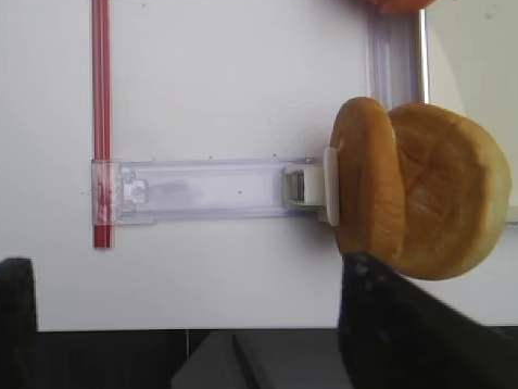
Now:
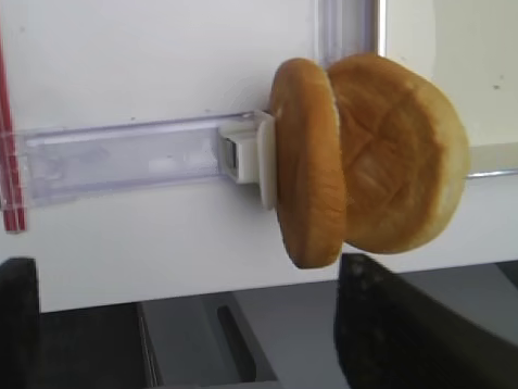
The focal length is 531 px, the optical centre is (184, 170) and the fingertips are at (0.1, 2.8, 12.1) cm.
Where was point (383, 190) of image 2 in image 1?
[436, 215]
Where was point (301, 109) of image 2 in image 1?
[362, 127]
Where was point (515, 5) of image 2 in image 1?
out of view
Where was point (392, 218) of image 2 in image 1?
[445, 241]
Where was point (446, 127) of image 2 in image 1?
[487, 150]
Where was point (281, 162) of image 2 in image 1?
[343, 188]
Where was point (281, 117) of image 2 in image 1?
[343, 148]
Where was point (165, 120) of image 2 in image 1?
[238, 159]
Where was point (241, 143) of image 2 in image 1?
[307, 171]
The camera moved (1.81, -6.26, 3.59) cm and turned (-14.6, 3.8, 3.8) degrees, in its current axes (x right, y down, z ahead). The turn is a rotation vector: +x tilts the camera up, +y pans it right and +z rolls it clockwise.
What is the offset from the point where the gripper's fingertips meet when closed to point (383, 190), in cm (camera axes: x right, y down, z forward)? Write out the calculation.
In image 1: (436, 215)
Lens distortion: small
With the camera's turn undone = (436, 215) rotated by (14.6, -3.8, -3.8) degrees = (395, 64)
Shift in y = 64 - 190 = -126 px
Pixels from centre = 64 - 170 = -106 px
Depth = (focal length * move down - pixels from centre * move ahead) / shift = (531 * (-6.26) - (-106) * 3.59) / (-126) = (-3324.06 - (-380.54)) / (-126) = -2943.52 / (-126) = 23.4 cm
Right of the camera = (x - centre x) * depth / focal length = (383 - 184) * 23.4 / 531 = 8.8 cm
Down from the camera = (y - centre y) * depth / focal length = (190 - 170) * 23.4 / 531 = 0.9 cm
Offset = (right, down, depth) - fingertips = (8.8, 0.9, 23.4) - (0.1, 2.8, 12.1) = (8.7, -1.9, 11.3) cm
Would the fingertips close on that exact spot? no
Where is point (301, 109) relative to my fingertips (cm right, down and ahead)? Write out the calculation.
In image 1: (362, 127)
Lens distortion: small
With the camera's turn undone = (362, 127) rotated by (14.6, -3.8, -3.8) degrees = (325, -24)
Shift in y = -24 - 109 = -133 px
Pixels from centre = -24 - 170 = -194 px
Depth = (focal length * move down - pixels from centre * move ahead) / shift = (531 * (-6.26) - (-194) * 3.59) / (-133) = (-3324.06 - (-696.46)) / (-133) = -2627.6 / (-133) = 19.8 cm
Right of the camera = (x - centre x) * depth / focal length = (301 - 184) * 19.8 / 531 = 4.4 cm
Down from the camera = (y - centre y) * depth / focal length = (109 - 170) * 19.8 / 531 = -2.3 cm
Offset = (right, down, depth) - fingertips = (4.4, -2.3, 19.8) - (0.1, 2.8, 12.1) = (4.3, -5.1, 7.7) cm
Would the fingertips close on that exact spot? no
